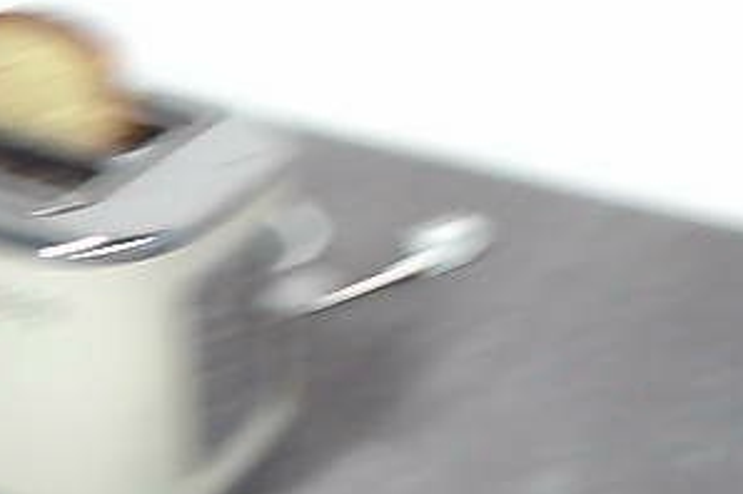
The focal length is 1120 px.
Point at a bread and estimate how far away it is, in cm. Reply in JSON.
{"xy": [28, 76], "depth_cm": 51.3}
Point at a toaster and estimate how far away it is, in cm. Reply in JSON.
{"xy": [36, 333], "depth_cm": 47.5}
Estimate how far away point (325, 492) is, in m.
0.59
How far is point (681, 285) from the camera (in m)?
0.75
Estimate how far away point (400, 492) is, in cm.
59.3
